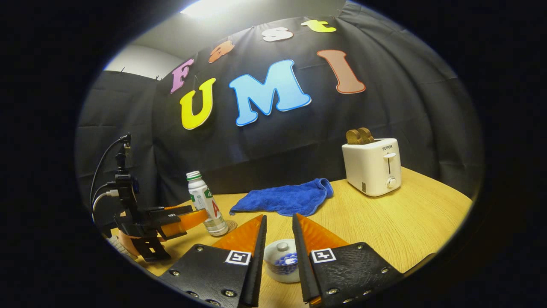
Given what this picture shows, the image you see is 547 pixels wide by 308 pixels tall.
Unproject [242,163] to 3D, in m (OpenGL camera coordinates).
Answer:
(-0.149, -0.031, -0.648)

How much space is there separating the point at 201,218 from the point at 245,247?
22.9 cm

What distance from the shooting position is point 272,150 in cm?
60.0

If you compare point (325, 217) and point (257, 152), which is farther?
point (257, 152)

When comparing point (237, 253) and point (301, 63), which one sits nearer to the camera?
point (237, 253)

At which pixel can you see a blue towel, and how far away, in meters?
(283, 198), 0.427 meters

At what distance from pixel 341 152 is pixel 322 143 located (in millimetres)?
95

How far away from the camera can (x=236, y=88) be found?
59.5 centimetres

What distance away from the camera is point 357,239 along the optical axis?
6.52 inches

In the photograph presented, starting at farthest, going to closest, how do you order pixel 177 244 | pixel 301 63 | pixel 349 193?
pixel 301 63 → pixel 349 193 → pixel 177 244

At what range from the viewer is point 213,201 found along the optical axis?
0.943ft

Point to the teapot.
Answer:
(279, 259)

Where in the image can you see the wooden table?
(384, 222)

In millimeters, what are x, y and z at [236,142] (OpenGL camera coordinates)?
(-182, 85, -638)

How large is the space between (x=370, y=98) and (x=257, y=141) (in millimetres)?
602

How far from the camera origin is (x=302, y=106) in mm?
542

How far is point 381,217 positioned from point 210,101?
0.883m

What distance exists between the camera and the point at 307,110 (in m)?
0.539

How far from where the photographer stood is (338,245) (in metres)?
0.071

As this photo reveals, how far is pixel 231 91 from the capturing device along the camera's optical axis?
23.89 inches

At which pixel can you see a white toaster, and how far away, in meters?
(373, 166), 0.272 meters
